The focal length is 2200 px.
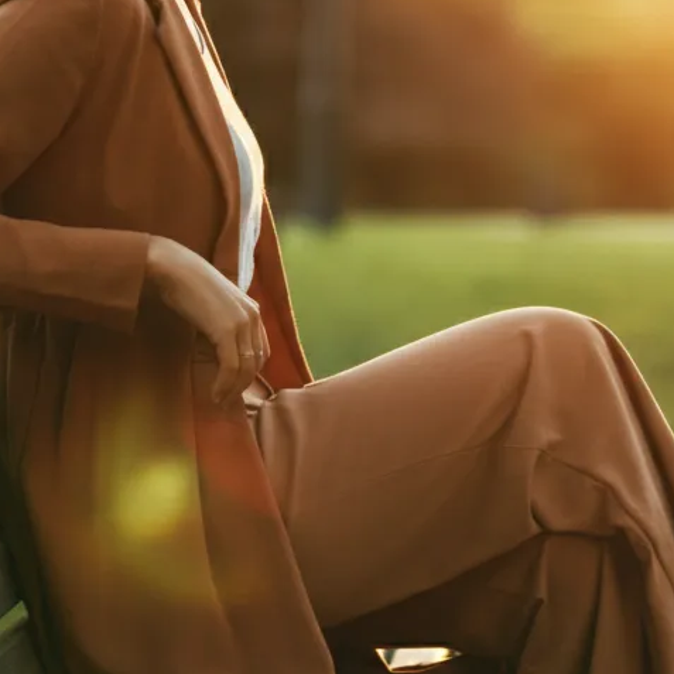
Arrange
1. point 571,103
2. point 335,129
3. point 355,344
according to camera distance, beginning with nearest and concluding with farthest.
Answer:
point 355,344 < point 335,129 < point 571,103

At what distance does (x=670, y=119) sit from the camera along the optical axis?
2155 inches

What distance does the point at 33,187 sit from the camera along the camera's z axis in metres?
2.82

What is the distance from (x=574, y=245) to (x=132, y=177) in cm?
2617

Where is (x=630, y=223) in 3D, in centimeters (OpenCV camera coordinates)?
(564, -217, 4213)

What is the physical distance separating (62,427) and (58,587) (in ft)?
0.68

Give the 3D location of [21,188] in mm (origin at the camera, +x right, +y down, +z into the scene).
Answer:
(-406, -191, 2829)

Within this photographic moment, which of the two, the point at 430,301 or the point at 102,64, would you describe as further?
the point at 430,301

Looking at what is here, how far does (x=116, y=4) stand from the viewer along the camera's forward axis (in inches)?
109

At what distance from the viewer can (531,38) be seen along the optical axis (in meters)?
52.7

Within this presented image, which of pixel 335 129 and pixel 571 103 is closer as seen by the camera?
pixel 335 129

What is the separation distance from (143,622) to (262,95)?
48.6 m

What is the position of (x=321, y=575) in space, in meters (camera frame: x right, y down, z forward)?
(-0.02, 0.32, 2.92)

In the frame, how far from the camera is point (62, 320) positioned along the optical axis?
9.28 ft

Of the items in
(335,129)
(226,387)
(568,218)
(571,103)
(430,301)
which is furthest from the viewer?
(571,103)

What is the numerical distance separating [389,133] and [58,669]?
5166cm

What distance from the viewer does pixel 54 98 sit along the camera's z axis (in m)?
2.69

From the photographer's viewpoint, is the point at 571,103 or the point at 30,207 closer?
the point at 30,207

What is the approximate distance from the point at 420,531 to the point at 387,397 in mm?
183

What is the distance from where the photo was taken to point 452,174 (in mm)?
56256

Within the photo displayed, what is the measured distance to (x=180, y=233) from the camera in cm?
286

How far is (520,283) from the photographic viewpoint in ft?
63.4

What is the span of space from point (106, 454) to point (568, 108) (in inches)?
2104
